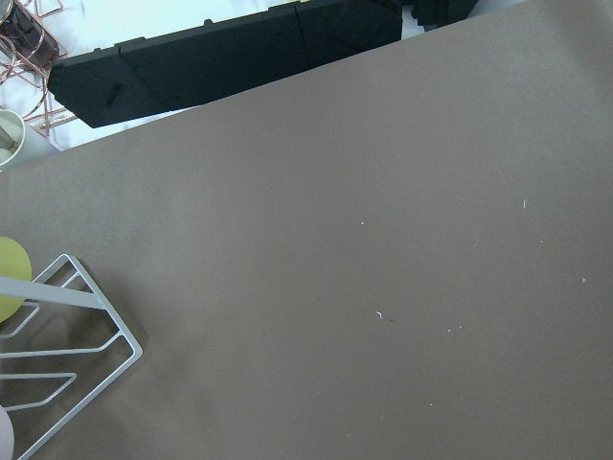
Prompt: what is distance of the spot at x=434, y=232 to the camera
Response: Somewhere near 41.2 cm.

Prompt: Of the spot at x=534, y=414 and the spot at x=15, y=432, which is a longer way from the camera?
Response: The more distant is the spot at x=15, y=432.

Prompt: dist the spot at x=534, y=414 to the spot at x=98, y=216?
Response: 45.1 cm or so.

